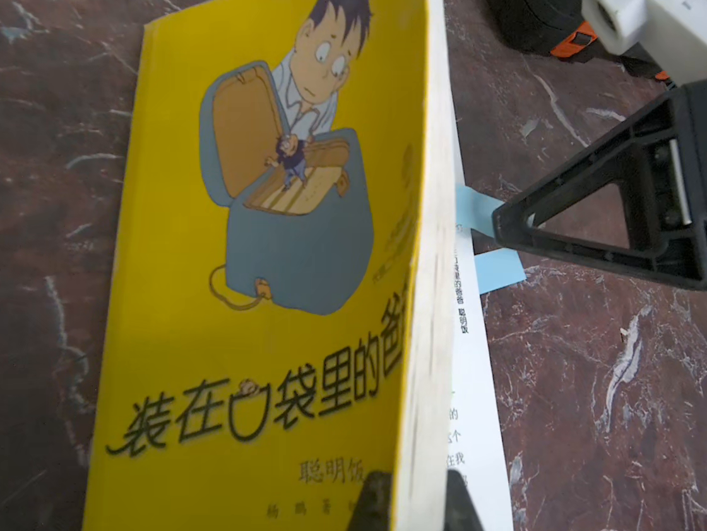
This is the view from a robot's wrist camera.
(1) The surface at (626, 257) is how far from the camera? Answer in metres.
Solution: Estimated at 0.150 m.
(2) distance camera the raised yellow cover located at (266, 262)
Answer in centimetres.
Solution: 13.7 cm.
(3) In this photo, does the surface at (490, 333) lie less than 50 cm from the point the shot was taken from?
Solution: yep
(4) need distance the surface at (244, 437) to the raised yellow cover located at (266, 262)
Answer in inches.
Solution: 1.8 in
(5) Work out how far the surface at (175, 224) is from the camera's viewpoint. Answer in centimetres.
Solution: Depth: 15.9 cm.
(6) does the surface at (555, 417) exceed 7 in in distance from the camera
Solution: yep
